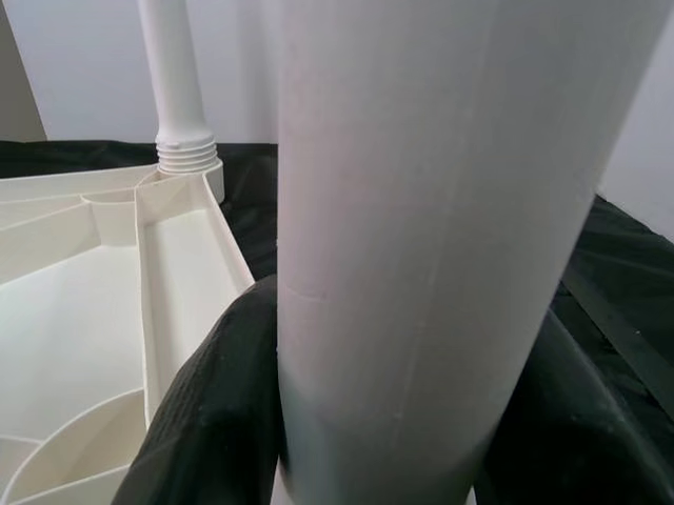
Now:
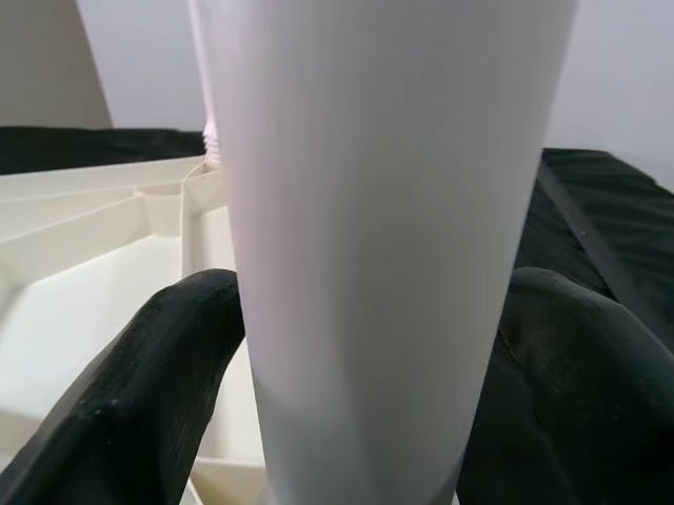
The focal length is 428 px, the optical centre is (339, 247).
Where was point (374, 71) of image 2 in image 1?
out of view
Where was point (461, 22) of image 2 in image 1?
out of view
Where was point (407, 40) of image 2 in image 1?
out of view
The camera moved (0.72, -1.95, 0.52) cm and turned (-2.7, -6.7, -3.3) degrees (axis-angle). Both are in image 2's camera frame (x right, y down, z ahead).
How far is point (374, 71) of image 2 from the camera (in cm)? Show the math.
Same point in image 1: out of view, so can't triangulate
Estimated depth ≈ 4.0 cm
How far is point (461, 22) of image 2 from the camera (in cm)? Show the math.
Same point in image 1: out of view, so can't triangulate
Estimated depth ≈ 4.0 cm
